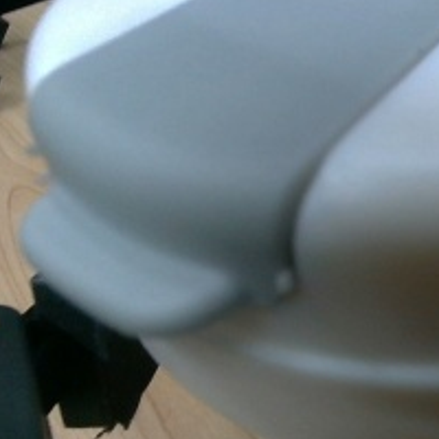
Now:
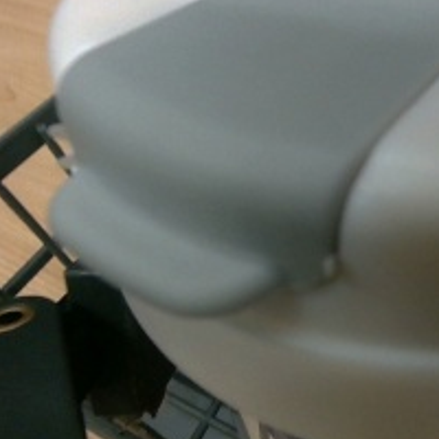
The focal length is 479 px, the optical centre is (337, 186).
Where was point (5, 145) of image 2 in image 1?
out of view
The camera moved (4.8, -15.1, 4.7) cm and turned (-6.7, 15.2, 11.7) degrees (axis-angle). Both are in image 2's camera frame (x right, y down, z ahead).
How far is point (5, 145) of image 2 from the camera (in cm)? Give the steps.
Same point in image 1: out of view, so can't triangulate
Depth ~ 13.1 cm
